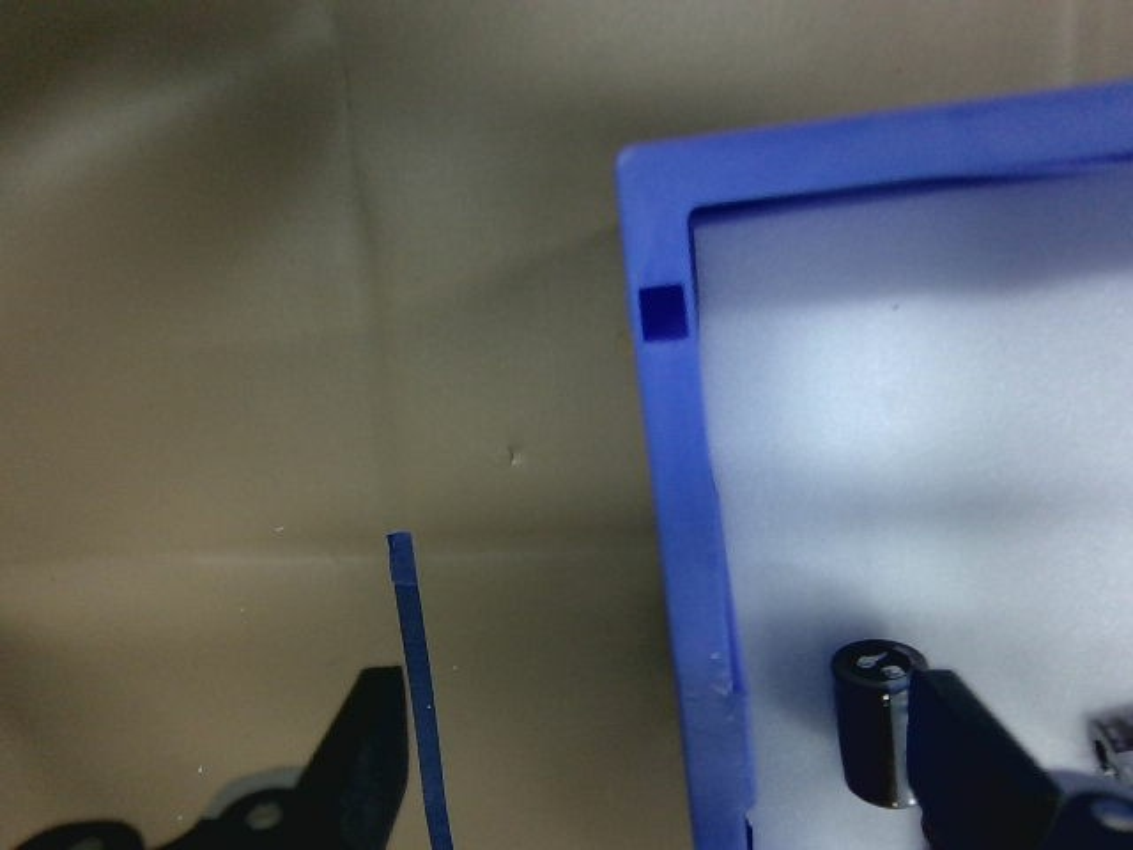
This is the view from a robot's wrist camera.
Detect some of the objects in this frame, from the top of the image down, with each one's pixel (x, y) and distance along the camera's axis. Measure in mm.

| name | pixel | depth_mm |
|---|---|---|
| blue tape strip | [400, 548] | 316 |
| black cylindrical capacitor | [871, 677] | 253 |

